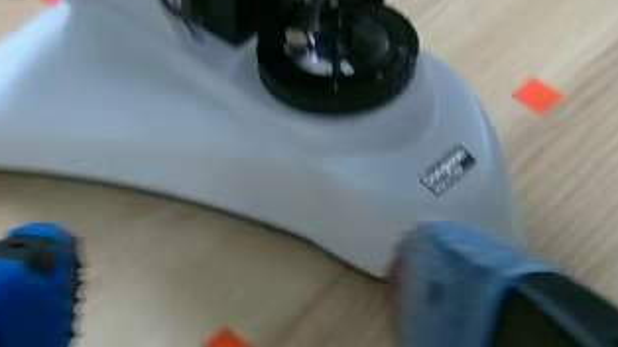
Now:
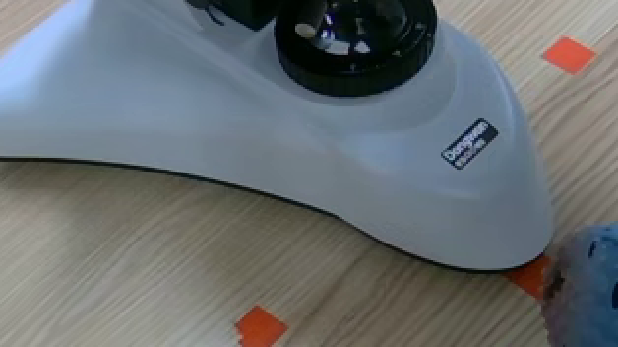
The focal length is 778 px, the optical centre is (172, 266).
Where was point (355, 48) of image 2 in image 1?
[339, 68]
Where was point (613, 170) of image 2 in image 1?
[581, 208]
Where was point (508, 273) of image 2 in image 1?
hidden
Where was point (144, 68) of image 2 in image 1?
[120, 80]
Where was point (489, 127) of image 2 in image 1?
[467, 155]
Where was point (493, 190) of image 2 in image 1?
[470, 217]
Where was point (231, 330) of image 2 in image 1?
out of view
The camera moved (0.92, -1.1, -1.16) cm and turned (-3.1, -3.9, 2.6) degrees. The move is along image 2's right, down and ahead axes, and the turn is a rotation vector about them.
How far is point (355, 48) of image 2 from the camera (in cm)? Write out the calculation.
Same point in image 1: (339, 68)
Lens distortion: small
Corrected for the turn = (339, 68) rotated by (3.1, 3.9, -2.6) degrees = (388, 10)
Parallax in y = 10 - 48 = -38 px
Pixels from centre = 10 - 266 = -256 px
Depth = (focal length * move down - pixels from centre * move ahead) / parallax = (778 * (-1.1) - (-256) * (-1.16)) / (-38) = (-855.8 - 296.96) / (-38) = -1152.76 / (-38) = 30.3 cm
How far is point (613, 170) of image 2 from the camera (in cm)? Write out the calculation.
Same point in image 1: (581, 208)
Lens distortion: small
Corrected for the turn = (581, 208) rotated by (3.1, 3.9, -2.6) degrees = (650, 142)
Parallax in x = 650 - 613 = 37 px
Pixels from centre = 650 - 172 = 478 px
Depth = (focal length * move right - pixels from centre * move ahead) / parallax = (778 * 0.92 - 478 * (-1.16)) / 37 = (715.76 - (-554.48)) / 37 = 1270.24 / 37 = 34.3 cm
